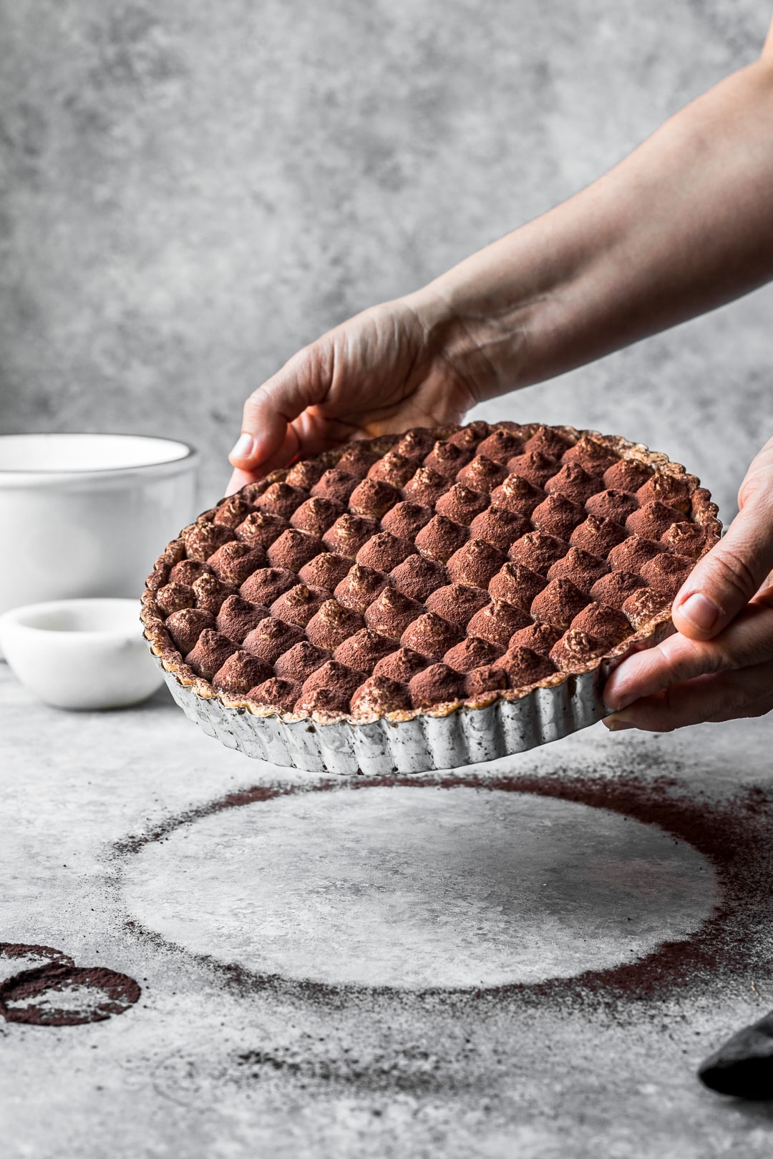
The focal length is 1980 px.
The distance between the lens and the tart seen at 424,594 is 84.6 cm.
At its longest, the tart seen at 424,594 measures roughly 24.6 cm.
